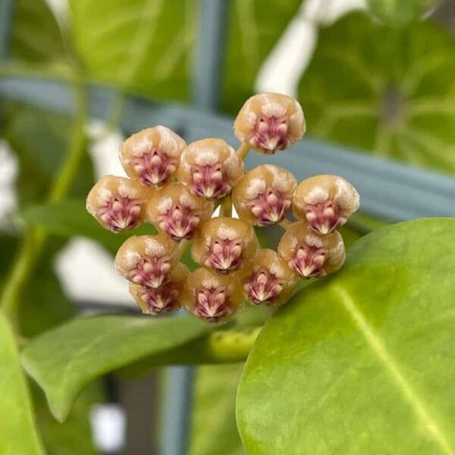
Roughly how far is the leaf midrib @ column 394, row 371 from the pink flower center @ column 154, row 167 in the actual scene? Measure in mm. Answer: About 38 millimeters.
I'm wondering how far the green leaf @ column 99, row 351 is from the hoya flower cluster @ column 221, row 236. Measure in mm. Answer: Looks like 31 millimeters.
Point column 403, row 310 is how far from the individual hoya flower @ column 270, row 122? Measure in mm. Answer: Around 28 millimeters.
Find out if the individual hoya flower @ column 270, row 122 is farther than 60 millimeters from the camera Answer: Yep.
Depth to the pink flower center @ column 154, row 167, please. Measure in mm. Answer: Approximately 142 millimeters.
